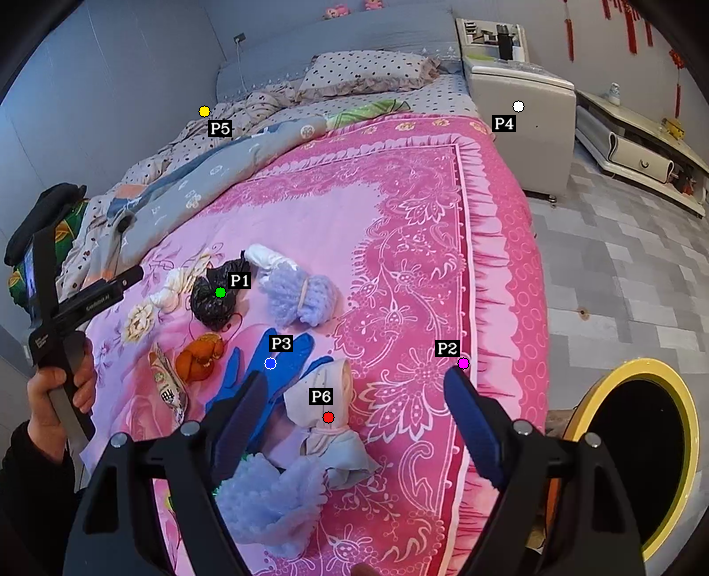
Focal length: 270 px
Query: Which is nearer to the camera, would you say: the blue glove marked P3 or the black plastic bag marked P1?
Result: the blue glove
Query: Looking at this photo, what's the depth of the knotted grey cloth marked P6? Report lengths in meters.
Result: 0.171 m
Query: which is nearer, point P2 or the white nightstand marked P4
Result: point P2
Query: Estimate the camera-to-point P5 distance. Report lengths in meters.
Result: 1.658 m
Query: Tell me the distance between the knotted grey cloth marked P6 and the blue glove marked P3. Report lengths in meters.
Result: 0.100 m
